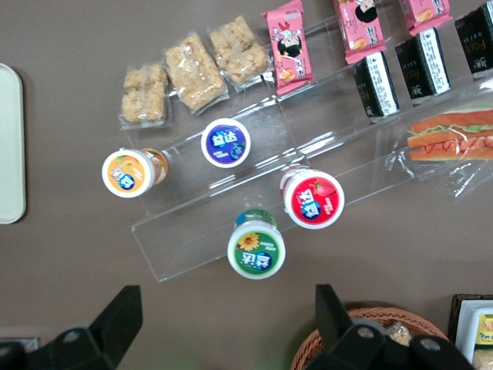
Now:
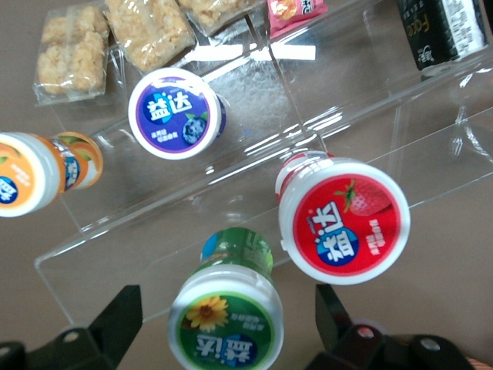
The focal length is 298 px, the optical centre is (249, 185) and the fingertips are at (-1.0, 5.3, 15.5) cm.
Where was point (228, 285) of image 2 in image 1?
[259, 228]
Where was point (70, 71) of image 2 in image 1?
[145, 108]
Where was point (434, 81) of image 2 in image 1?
[375, 126]
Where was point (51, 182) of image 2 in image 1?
[152, 178]
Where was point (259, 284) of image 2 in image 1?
[274, 229]
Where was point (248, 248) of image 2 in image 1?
[265, 217]
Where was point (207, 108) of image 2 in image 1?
[245, 140]
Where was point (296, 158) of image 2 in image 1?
[292, 169]
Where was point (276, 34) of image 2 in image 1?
[281, 91]
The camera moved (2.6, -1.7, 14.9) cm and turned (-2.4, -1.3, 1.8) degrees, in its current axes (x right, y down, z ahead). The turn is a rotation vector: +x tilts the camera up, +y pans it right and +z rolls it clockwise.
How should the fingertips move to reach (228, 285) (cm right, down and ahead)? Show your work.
Match in image 1: (259, 228)
Lens distortion: small
With the camera's turn undone = (259, 228) rotated by (2.4, 1.3, -1.8) degrees = (267, 215)
Disparity in y = 215 - 285 = -70 px
Pixels from centre = 215 - 185 = 30 px
Depth = (focal length * move down - pixels from centre * move ahead) / disparity = (298 * (-1.7) - 30 * 14.9) / (-70) = (-506.6 - 447) / (-70) = -953.6 / (-70) = 13.6 cm
Right of the camera = (x - centre x) * depth / focal length = (228 - 249) * 13.6 / 298 = -1.0 cm
Down from the camera = (y - centre y) * depth / focal length = (285 - 185) * 13.6 / 298 = 4.6 cm
Offset = (right, down, depth) - fingertips = (-1.0, 4.6, 13.6) - (-1.0, 5.3, 15.5) = (0.0, -0.7, -1.9) cm
Between the fingers? yes
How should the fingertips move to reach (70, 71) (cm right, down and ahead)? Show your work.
Match in image 1: (145, 108)
Lens distortion: small
With the camera's turn undone = (145, 108) rotated by (2.4, 1.3, -1.8) degrees = (149, 98)
Disparity in x = 149 - 70 = 79 px
Pixels from centre = 149 - 249 = -100 px
Depth = (focal length * move right - pixels from centre * move ahead) / disparity = (298 * 2.6 - (-100) * 14.9) / 79 = (774.8 - (-1490)) / 79 = 2264.8 / 79 = 28.7 cm
Right of the camera ~ -17.6 cm
Down from the camera ~ -11.1 cm
Offset = (right, down, depth) - fingertips = (-17.6, -11.1, 28.7) - (-1.0, 5.3, 15.5) = (-16.6, -16.4, 13.2) cm
Between the fingers? no
